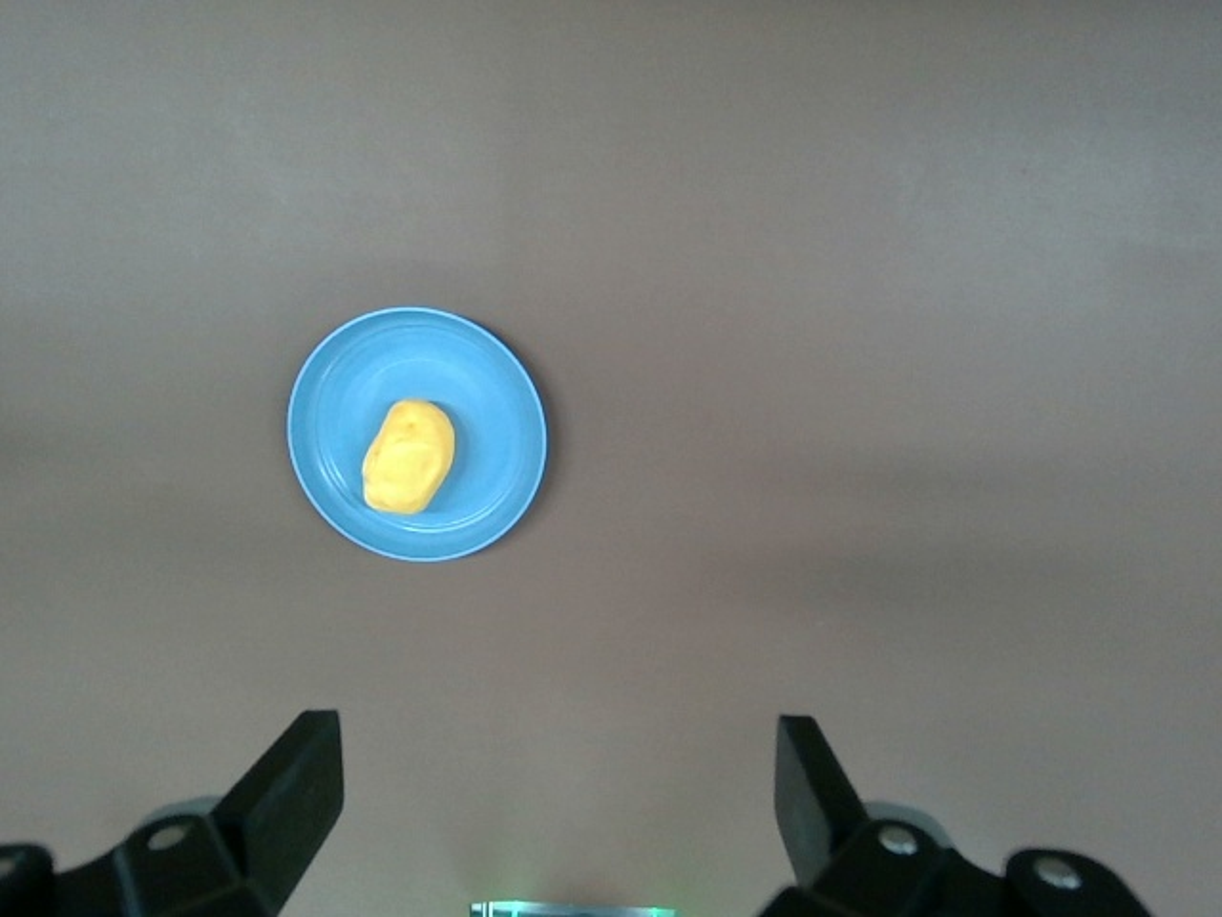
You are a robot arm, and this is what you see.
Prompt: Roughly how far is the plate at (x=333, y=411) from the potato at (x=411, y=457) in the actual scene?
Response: 3.4 in.

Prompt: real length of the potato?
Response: 3.5 in.

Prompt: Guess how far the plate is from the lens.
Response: 22.9 in.

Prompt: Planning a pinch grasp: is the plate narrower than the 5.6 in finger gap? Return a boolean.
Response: False

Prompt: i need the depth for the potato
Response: 21.6 in.

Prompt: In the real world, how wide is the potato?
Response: 2.4 in.

